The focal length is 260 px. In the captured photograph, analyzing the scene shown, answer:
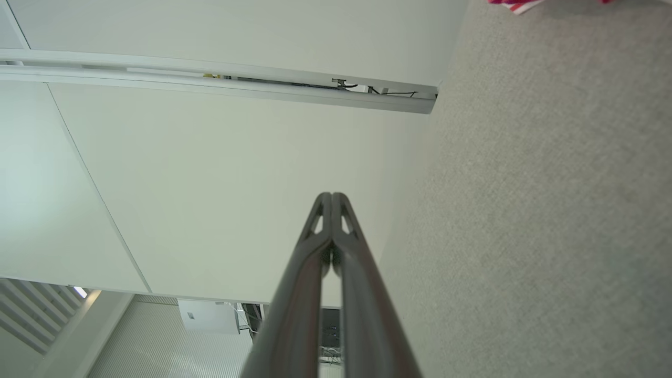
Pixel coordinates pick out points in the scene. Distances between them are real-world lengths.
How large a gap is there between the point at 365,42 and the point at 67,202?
1.20 m

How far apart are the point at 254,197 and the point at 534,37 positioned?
0.81 meters

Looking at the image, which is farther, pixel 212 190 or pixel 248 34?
pixel 212 190

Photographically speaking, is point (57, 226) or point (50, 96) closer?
point (50, 96)

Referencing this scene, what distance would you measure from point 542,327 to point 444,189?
0.515ft

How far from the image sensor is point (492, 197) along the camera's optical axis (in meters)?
0.20

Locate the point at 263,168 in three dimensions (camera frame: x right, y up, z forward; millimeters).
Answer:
(-219, 51, 786)

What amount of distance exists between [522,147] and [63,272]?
1.85 metres

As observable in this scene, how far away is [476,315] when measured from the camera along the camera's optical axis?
8.03 inches

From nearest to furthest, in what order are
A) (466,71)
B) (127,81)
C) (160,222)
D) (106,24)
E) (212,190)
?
(466,71)
(106,24)
(127,81)
(212,190)
(160,222)

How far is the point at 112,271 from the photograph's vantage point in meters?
1.17

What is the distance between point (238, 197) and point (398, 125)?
0.56 meters

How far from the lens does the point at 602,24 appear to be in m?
0.12

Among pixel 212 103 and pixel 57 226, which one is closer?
pixel 212 103

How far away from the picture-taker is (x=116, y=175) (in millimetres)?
835

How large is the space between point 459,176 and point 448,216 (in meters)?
0.04

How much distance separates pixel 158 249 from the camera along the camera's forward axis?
103.8 cm

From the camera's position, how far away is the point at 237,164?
0.79 metres

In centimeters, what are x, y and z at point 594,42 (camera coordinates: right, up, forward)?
(13.6, 7.5, 12.6)

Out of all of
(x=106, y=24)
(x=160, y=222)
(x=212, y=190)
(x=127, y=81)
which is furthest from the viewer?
(x=160, y=222)

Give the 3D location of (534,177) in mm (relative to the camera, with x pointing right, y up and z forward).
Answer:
(127, 5, 160)

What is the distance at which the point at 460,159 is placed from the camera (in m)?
0.25

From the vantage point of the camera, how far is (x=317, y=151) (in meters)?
0.74
